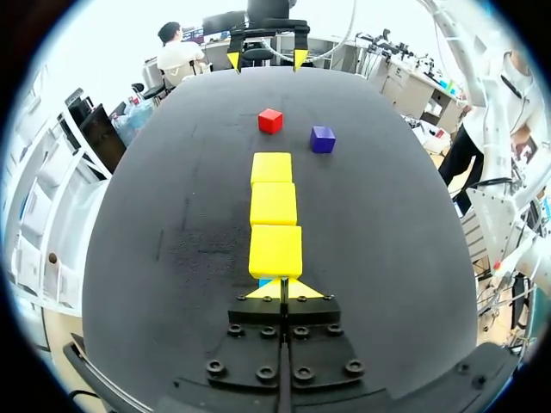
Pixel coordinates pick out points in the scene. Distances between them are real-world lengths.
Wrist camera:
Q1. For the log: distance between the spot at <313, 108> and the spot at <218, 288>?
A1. 0.372 m or so.

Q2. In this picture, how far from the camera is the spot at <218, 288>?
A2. I'd say 0.172 m.

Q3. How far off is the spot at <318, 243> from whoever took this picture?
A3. Somewhere near 0.202 m.

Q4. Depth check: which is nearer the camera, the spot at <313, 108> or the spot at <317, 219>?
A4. Going with the spot at <317, 219>.

